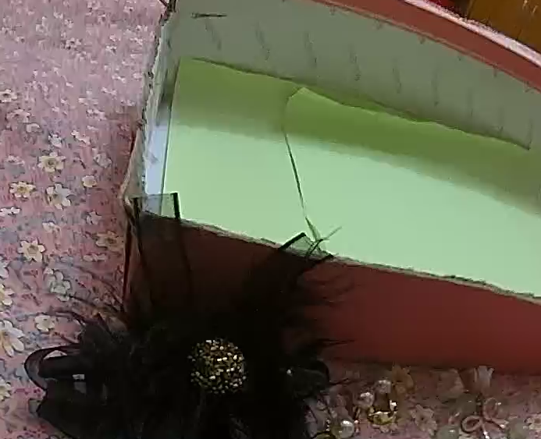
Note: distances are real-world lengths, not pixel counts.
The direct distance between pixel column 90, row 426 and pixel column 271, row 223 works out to 11.0 cm.
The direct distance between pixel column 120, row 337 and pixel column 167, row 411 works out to 2.3 cm.
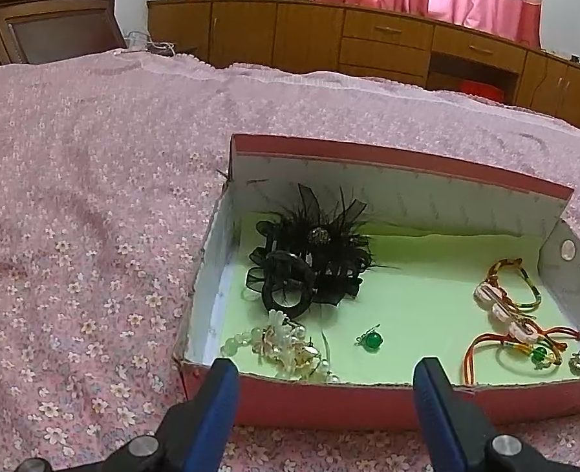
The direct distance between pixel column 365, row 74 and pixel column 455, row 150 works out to 177.7 cm.
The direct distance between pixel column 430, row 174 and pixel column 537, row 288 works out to 13.5 cm.
